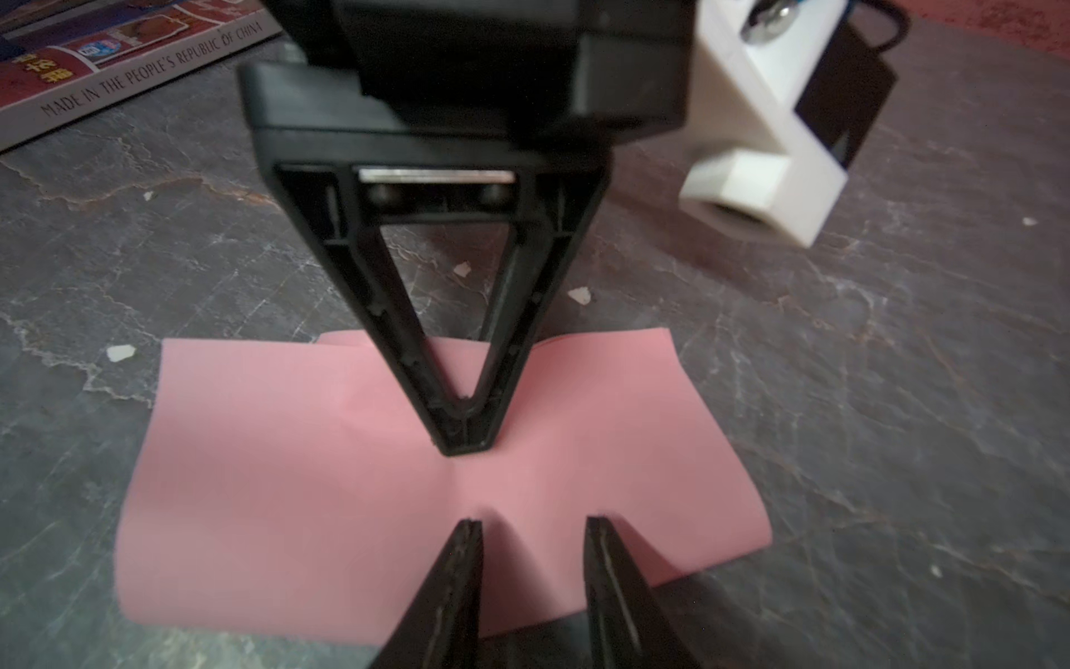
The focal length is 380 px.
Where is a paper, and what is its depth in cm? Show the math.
Position in the image: (295, 505)
Edge pixels: (129, 488), (753, 486)
Span in pixels = √((753 - 129)² + (488 - 486)²) = 624 px
Actual span ≈ 17.4 cm
Distance from the camera = focal length · actual span / span in pixels = 380 · 17.4 / 624 = 10.6 cm
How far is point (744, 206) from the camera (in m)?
0.098
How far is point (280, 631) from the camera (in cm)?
8.7
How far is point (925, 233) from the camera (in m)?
0.182
